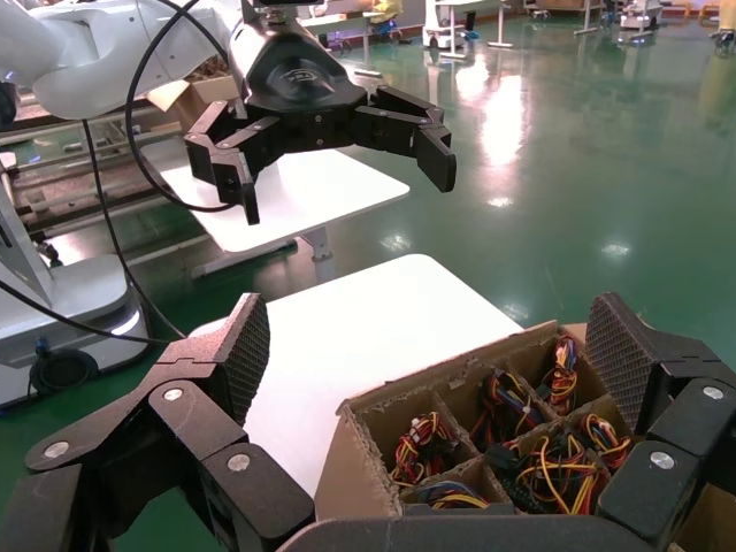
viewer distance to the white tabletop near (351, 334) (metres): 1.0
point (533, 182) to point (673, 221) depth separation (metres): 0.5
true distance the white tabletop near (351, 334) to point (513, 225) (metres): 1.8
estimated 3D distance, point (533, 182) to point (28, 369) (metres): 2.6
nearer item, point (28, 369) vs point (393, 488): point (393, 488)
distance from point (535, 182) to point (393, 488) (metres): 2.8
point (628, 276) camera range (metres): 2.1
